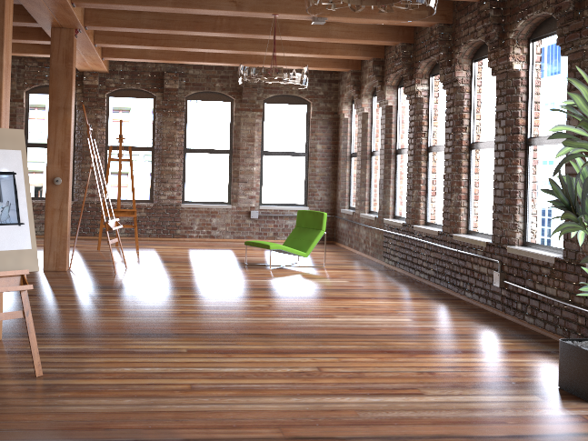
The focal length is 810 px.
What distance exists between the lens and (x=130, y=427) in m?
4.18

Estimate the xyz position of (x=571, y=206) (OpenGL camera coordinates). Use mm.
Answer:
(1718, 88, -5051)

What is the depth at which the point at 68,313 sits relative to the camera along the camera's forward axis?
288 inches

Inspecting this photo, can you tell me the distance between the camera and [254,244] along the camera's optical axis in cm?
1129

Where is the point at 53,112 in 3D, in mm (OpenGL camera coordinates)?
(-3045, 1365, -10030)

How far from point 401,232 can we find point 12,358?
677 cm

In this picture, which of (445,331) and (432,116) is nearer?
(445,331)

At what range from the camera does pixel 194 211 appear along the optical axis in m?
15.2

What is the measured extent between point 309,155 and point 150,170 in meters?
3.07

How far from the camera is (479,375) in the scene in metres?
5.57

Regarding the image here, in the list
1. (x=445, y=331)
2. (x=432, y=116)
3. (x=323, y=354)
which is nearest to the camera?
(x=323, y=354)

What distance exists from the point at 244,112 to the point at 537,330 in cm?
912

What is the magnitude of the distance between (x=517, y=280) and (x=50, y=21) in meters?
6.16

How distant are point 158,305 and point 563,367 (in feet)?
13.3

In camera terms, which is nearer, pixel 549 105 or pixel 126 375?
pixel 126 375

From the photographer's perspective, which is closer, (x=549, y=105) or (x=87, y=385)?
(x=87, y=385)

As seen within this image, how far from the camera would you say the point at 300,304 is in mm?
8269

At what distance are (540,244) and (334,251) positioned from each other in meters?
6.65

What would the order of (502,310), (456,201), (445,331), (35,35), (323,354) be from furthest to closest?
1. (35,35)
2. (456,201)
3. (502,310)
4. (445,331)
5. (323,354)

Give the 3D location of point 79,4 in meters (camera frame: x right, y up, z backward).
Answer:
(-2.37, 2.38, -8.68)

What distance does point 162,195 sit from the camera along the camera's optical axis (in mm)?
15088

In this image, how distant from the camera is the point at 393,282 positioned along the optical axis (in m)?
10.2

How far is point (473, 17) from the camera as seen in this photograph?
28.5 ft
